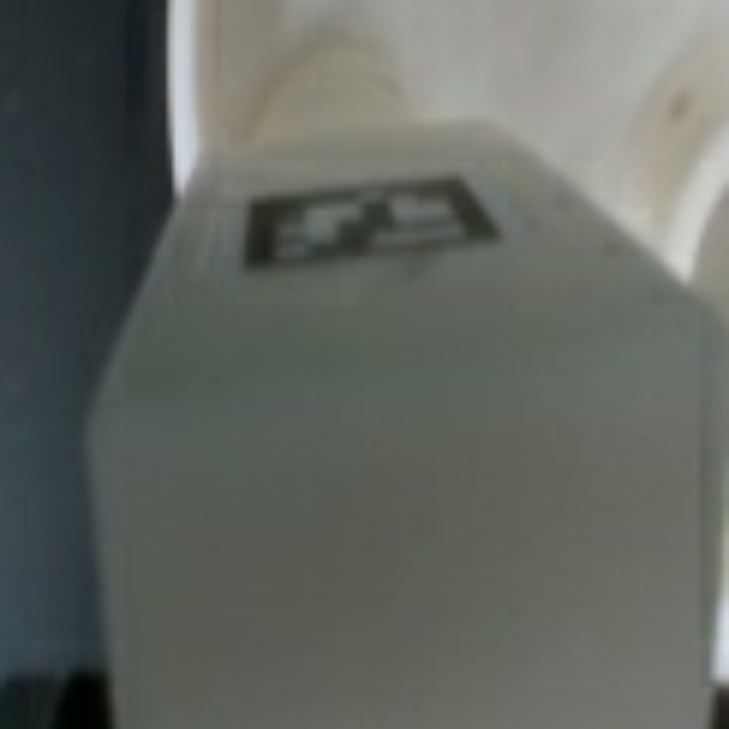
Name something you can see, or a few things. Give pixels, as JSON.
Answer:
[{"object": "leg", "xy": [397, 486]}]

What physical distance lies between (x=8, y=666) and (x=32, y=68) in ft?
0.20

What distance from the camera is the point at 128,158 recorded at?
0.489 feet

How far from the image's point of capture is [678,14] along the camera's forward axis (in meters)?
0.15

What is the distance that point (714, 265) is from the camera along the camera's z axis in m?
0.15

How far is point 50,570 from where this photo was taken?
0.16 metres

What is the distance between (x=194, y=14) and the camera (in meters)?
0.14

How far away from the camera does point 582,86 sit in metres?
0.15

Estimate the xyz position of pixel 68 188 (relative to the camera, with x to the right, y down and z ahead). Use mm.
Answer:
(-48, -16, 149)

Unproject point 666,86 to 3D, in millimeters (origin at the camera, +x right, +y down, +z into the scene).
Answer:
(47, -24, 147)

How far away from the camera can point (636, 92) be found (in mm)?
148

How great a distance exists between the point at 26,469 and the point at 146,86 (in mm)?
43

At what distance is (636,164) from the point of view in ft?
0.49
